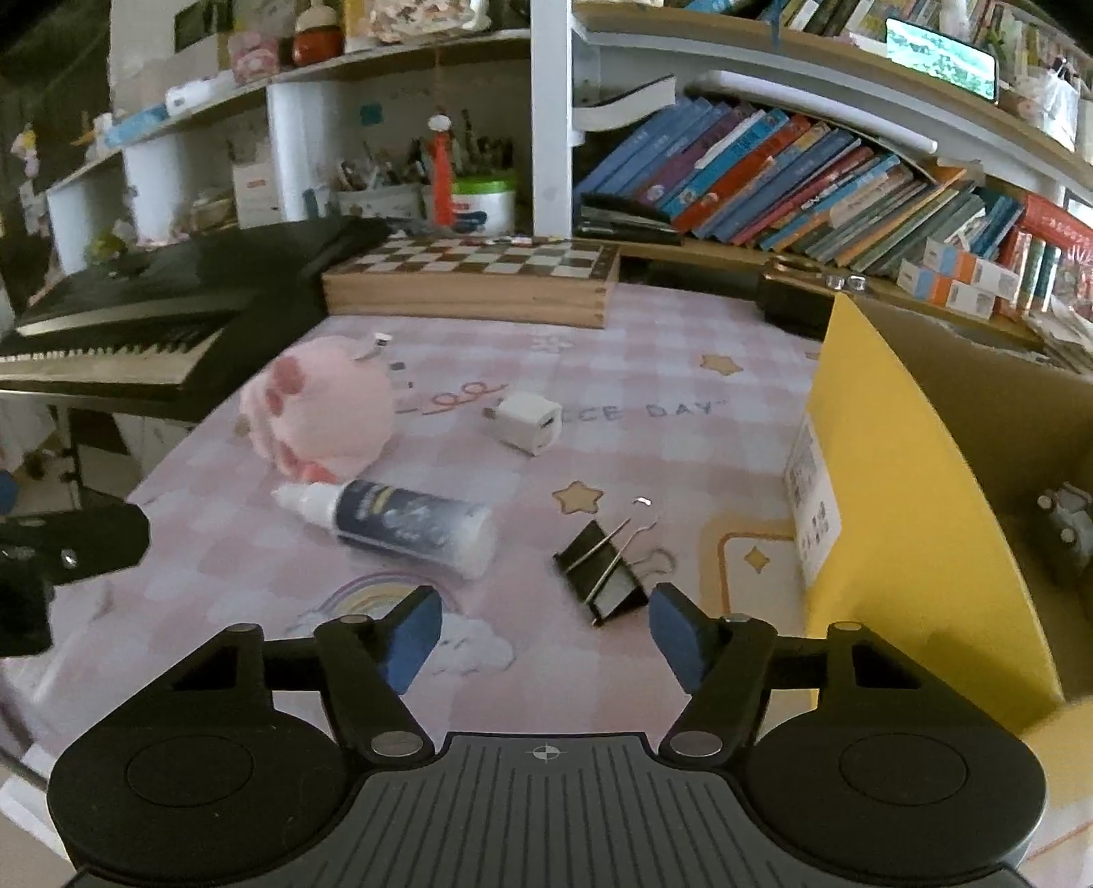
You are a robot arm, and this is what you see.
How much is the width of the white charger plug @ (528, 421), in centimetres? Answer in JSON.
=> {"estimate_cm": 4.2}
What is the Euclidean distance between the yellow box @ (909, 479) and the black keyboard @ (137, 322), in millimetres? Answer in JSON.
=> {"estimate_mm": 772}
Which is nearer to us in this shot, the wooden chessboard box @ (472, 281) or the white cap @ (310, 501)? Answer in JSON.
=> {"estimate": "white cap"}
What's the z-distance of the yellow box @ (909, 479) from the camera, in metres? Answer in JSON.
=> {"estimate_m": 0.131}
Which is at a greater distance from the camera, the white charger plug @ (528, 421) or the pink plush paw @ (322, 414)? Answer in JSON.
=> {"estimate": "white charger plug"}
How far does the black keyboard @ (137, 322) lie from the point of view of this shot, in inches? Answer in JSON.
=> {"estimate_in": 19.2}
